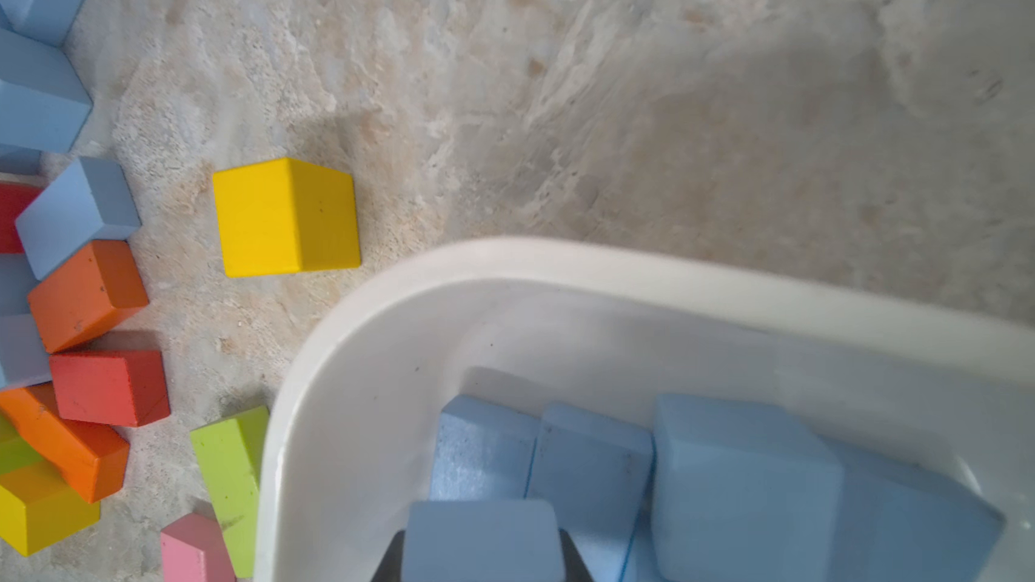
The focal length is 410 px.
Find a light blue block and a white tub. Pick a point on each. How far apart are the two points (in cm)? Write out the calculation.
Light blue block: pixel (594, 453), depth ≈ 10.5 cm
White tub: pixel (521, 322), depth ≈ 12.1 cm
Difference across the image ≈ 3.6 cm
Depth difference = 12.1 − 10.5 = 1.6 cm
Total distance = √(difference across the image² + depth difference²) = √(3.6² + 1.6²) = 3.9 cm
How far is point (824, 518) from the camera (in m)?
0.080
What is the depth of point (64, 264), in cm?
18.6
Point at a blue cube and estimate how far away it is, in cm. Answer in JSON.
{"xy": [481, 549], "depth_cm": 7.1}
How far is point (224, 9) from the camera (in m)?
0.153
